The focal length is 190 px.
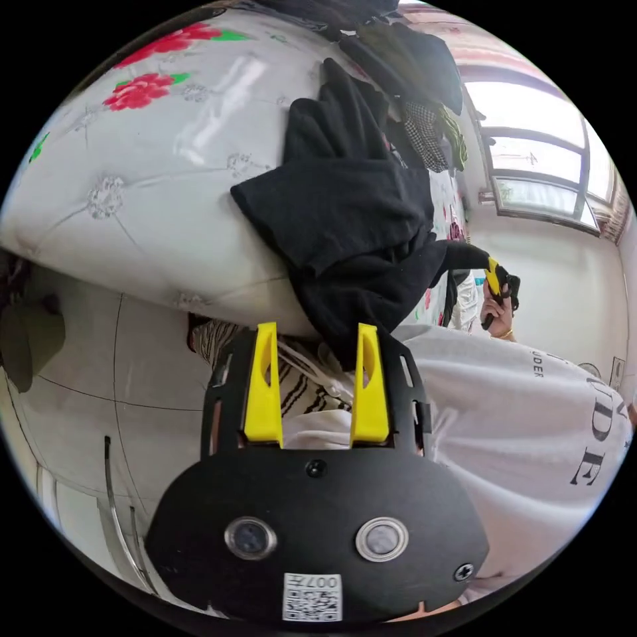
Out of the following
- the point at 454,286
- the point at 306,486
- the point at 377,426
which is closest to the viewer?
the point at 306,486

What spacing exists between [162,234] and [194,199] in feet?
0.13

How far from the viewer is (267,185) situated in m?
0.15

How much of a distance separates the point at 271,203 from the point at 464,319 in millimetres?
1222

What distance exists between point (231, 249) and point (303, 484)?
0.552 ft

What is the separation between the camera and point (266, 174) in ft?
0.47

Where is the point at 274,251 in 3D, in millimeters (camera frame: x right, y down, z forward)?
(-44, -72, 174)

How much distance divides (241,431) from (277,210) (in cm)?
17.6

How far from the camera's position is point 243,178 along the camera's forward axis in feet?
0.44

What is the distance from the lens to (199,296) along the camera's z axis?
144mm

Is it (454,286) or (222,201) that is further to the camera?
(454,286)

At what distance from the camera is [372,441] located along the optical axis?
0.199 ft

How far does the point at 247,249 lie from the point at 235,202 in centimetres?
4.5

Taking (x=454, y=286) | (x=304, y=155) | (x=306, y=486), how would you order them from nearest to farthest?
1. (x=306, y=486)
2. (x=304, y=155)
3. (x=454, y=286)

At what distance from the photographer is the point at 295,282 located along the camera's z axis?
18.8cm

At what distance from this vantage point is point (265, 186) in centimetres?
14.5

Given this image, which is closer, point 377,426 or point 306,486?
point 306,486

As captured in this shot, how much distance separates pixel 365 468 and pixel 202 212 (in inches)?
7.44

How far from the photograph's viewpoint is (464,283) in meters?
0.93

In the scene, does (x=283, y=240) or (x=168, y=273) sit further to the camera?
(x=283, y=240)

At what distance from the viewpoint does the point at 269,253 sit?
17.2 cm

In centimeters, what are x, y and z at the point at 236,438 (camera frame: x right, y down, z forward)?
(-3.1, 4.2, 5.7)

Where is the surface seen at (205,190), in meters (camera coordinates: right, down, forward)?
(-0.095, -0.112, 0.115)
